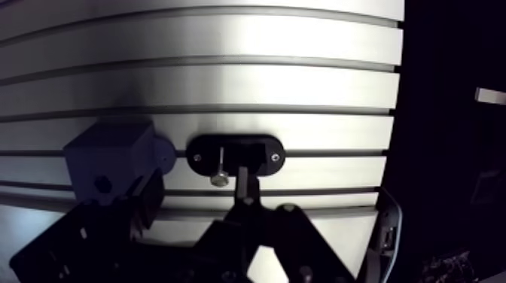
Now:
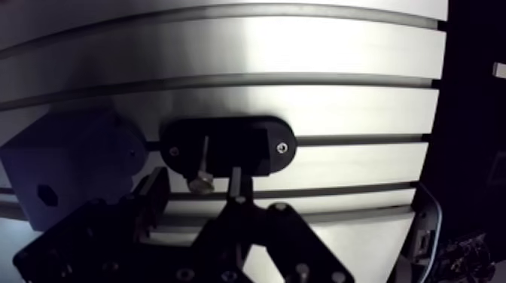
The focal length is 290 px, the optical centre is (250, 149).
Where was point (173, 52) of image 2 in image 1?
[201, 86]
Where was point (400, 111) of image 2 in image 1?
[363, 133]
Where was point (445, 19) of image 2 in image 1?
[400, 63]
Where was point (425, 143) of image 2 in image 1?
[384, 157]
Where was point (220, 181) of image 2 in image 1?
[230, 178]
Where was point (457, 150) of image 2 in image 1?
[440, 171]
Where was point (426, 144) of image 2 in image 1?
[385, 157]
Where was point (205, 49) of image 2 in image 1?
[224, 85]
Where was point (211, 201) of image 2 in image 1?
[219, 197]
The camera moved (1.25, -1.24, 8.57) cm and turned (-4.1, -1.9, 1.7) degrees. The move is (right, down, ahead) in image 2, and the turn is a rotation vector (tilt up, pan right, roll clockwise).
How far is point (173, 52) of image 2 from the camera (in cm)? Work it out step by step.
Same point in image 1: (201, 86)
Lens distortion: too large to triangulate
Depth by eye ≈ 19.1 cm
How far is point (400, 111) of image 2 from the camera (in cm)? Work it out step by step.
Same point in image 1: (363, 133)
Lens distortion: too large to triangulate
Depth by eye ≈ 21.2 cm
